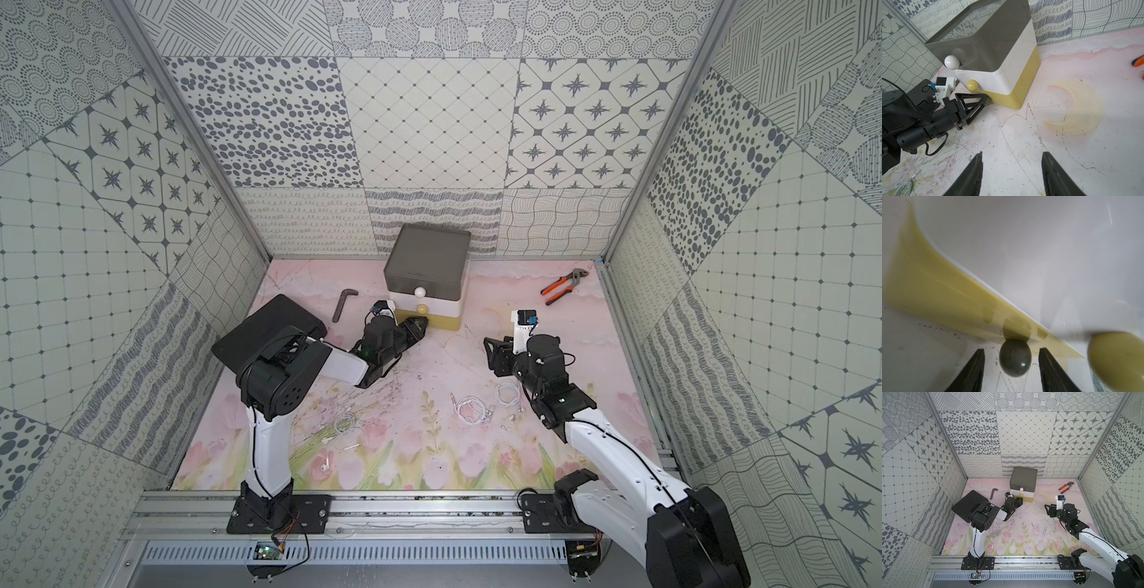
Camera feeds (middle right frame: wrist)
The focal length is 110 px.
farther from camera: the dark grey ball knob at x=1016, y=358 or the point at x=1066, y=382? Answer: The dark grey ball knob at x=1016, y=358
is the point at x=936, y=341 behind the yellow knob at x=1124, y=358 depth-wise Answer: Yes
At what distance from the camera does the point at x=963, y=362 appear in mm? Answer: 98 millimetres
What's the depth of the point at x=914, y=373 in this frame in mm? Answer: 73 millimetres
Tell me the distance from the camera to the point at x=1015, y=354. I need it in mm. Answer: 89 millimetres
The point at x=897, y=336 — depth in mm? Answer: 70 millimetres
